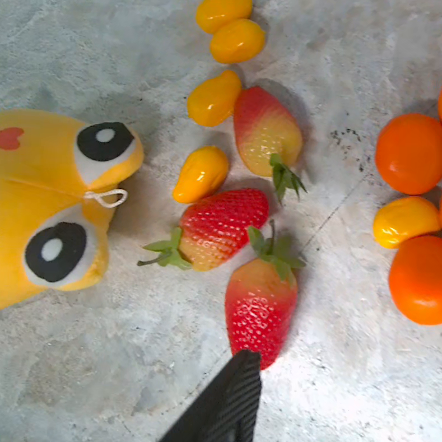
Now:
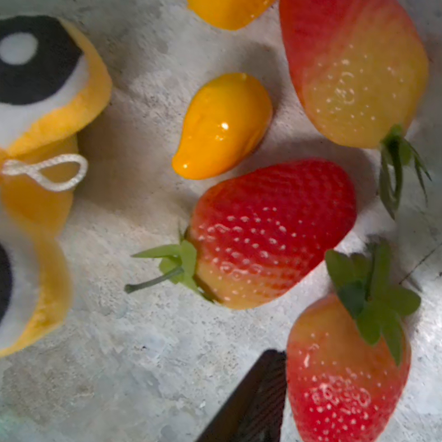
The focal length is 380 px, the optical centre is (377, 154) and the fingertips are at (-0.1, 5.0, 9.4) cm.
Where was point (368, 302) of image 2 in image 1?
[273, 255]
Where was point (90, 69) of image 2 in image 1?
[136, 145]
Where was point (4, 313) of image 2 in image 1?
[79, 259]
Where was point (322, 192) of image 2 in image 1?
[249, 200]
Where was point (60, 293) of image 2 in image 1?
[105, 257]
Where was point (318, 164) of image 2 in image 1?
[248, 189]
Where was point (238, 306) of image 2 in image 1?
[202, 268]
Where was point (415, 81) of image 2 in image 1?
[292, 140]
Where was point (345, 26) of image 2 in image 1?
[263, 119]
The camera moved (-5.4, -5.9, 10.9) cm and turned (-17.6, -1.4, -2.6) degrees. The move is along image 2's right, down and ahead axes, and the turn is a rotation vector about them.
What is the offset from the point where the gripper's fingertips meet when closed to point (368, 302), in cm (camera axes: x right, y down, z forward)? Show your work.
Match in image 1: (273, 255)
Lens distortion: small
Without the rotation = (273, 255) rotated by (17.6, 1.4, 2.6) degrees = (284, 131)
Shift in y = 131 − 302 = -171 px
Pixels from centre = 131 − 154 = -23 px
Depth = (focal length × move down − pixels from centre × move ahead) ÷ shift = (380 × (-5.9) − (-23) × 10.9) ÷ (-171) = (-2242 − (-250.7)) ÷ (-171) = -1991.3 ÷ (-171) = 11.6 cm
Right of the camera ≈ -0.3 cm
Down from the camera ≈ 4.2 cm
From the fingertips = (right, down, depth) − fingertips = (-0.3, 4.2, 11.6) − (-0.1, 5.0, 9.4) = (-0.2, -0.8, 2.2) cm
If I closed now, would that point be between the fingertips? no
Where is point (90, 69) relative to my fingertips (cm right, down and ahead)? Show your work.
Match in image 1: (136, 145)
Lens distortion: small
Without the rotation = (136, 145) rotated by (17.6, 1.4, 2.6) degrees = (138, 13)
Shift in y = 13 − 69 = -56 px
Pixels from centre = 13 − 154 = -141 px
Depth = (focal length × move down − pixels from centre × move ahead) ÷ shift = (380 × (-5.9) − (-141) × 10.9) ÷ (-56) = (-2242 − (-1536.9)) ÷ (-56) = -705.1 ÷ (-56) = 12.6 cm
Right of the camera = (x − centre x) × depth ÷ focal length = (90 − 377) × 12.6 ÷ 380 = -9.5 cm
Down from the camera = (y − centre y) × depth ÷ focal length = (69 − 154) × 12.6 ÷ 380 = -2.8 cm
From the fingertips = (right, down, depth) − fingertips = (-9.5, -2.8, 12.6) − (-0.1, 5.0, 9.4) = (-9.4, -7.8, 3.2) cm
If I closed now, would that point be between the fingertips? no
